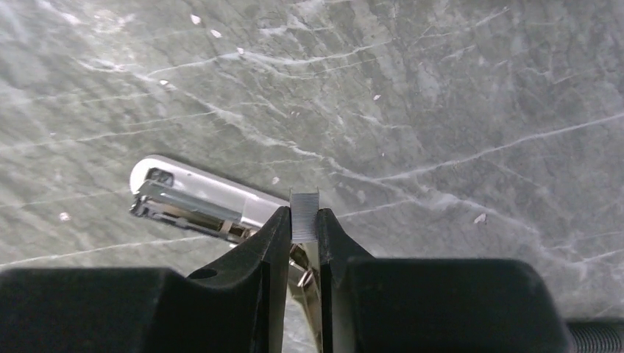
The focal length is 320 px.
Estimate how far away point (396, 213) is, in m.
0.21
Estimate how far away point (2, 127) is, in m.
0.17
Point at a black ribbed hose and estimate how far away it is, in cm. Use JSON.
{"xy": [599, 336], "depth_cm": 26.6}
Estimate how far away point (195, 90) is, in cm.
16.5
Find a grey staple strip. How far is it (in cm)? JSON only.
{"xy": [304, 201], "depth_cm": 14.2}
